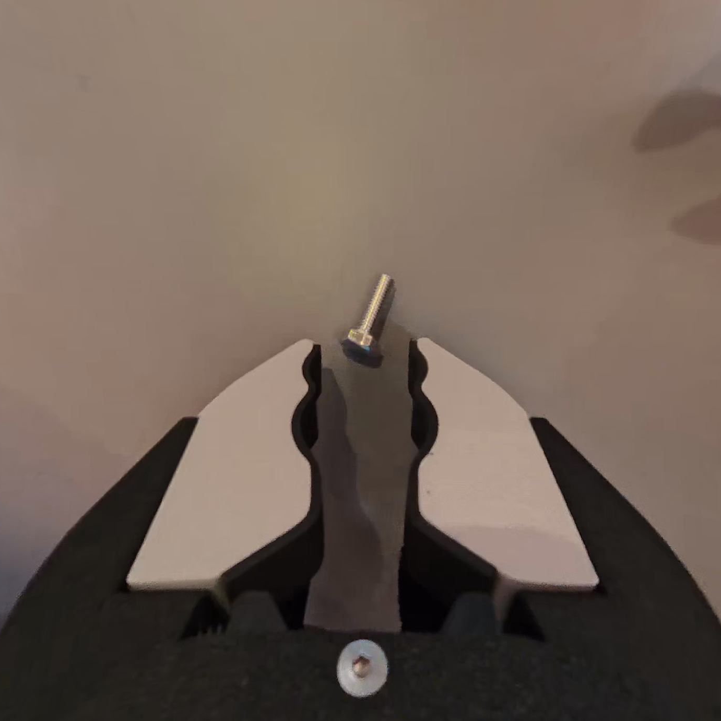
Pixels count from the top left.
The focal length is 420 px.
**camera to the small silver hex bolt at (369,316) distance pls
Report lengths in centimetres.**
15.6

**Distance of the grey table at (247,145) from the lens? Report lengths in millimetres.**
171

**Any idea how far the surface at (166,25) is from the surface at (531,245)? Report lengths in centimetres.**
17.1

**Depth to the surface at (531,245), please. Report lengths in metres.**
0.164

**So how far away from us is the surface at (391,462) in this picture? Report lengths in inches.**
6.1

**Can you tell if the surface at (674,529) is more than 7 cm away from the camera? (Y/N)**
Y.

